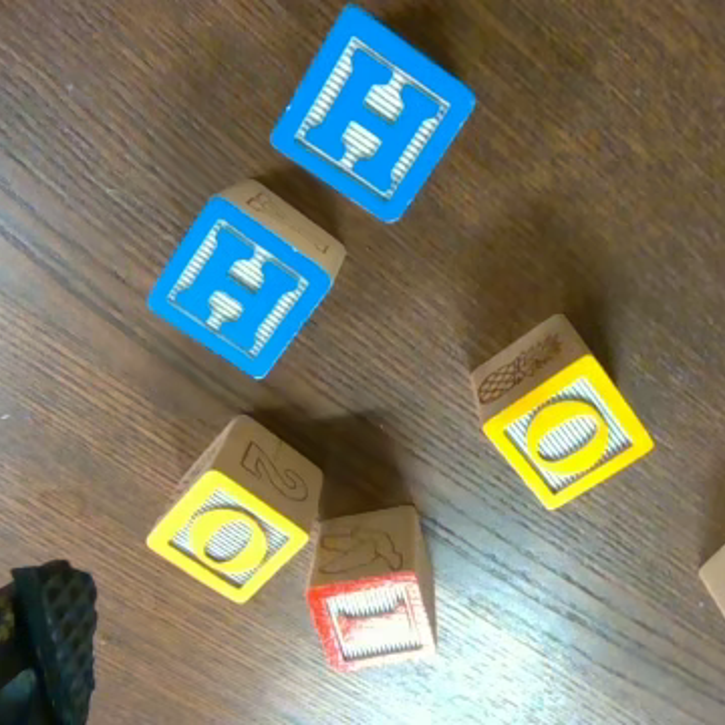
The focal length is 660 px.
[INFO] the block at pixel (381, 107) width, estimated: 3.0cm
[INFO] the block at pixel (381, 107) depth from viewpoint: 12.5cm
